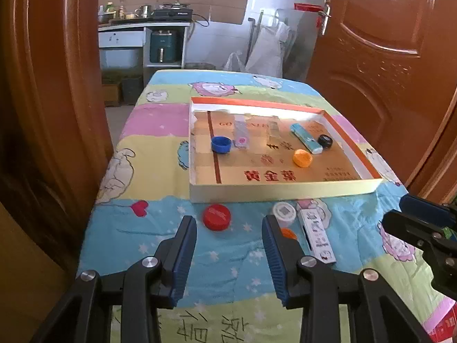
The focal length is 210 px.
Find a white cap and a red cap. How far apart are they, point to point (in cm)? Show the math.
White cap: at (285, 214), depth ~ 23.8 cm
Red cap: at (216, 217), depth ~ 22.2 cm
Difference in the image plane ~ 7.9 cm
Depth difference = 23.8 - 22.2 = 1.6 cm
Total distance = sqrt(difference in the image plane**2 + depth difference**2) = sqrt(7.9**2 + 1.6**2) = 8.1 cm
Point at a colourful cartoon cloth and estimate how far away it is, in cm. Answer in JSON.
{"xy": [229, 325], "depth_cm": 14.7}
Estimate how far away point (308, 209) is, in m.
0.249
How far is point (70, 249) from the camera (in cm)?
16.5
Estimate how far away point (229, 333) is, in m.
0.141
